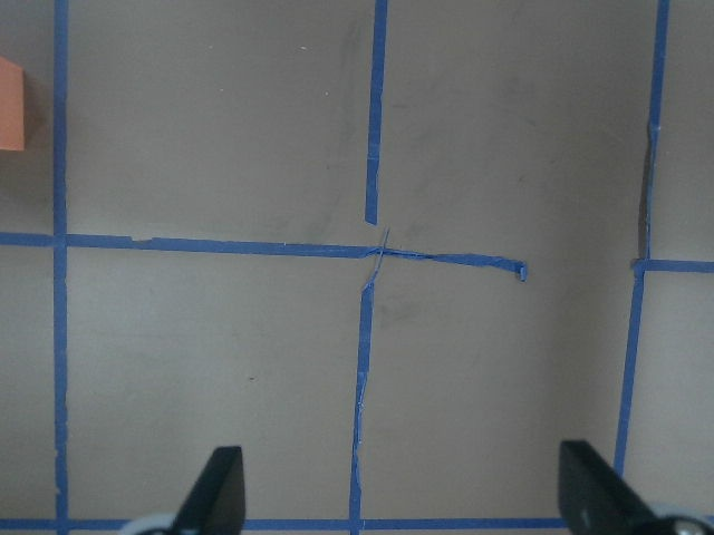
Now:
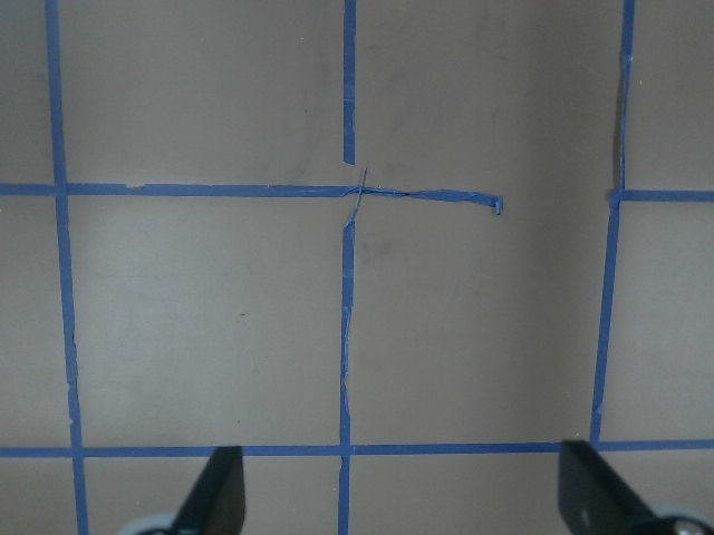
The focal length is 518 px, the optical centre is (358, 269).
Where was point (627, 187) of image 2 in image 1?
[652, 257]
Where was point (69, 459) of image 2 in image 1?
[53, 531]
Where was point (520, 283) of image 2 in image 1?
[542, 352]
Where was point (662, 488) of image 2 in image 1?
out of view
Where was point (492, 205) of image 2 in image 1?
[517, 271]
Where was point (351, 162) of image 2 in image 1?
[373, 222]
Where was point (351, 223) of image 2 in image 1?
[371, 285]
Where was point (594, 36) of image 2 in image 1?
[623, 104]
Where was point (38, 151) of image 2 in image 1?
[38, 199]
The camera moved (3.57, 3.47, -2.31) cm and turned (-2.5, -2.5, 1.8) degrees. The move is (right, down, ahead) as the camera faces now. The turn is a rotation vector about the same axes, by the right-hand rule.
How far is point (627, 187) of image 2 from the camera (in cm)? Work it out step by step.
Match in image 1: (652, 257)
Lens distortion: small
Corrected for the turn = (652, 257) rotated by (2.5, 2.5, -1.8) degrees = (683, 224)
Disparity in x = 683 − 627 = 56 px
Pixels from centre = 683 − 358 = 325 px
Depth = (focal length × move right − pixels from centre × move ahead) / disparity = (518 × 3.57 − 325 × (-2.31)) / 56 = (1849.26 − (-750.75)) / 56 = 2600.01 / 56 = 46.4 cm
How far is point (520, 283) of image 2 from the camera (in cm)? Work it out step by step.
Match in image 1: (542, 352)
Lens distortion: small
Corrected for the turn = (542, 352) rotated by (2.5, 2.5, -1.8) degrees = (569, 324)
Disparity in x = 569 − 520 = 49 px
Pixels from centre = 569 − 358 = 211 px
Depth = (focal length × move right − pixels from centre × move ahead) / disparity = (518 × 3.57 − 211 × (-2.31)) / 49 = (1849.26 − (-487.41)) / 49 = 2336.67 / 49 = 47.7 cm
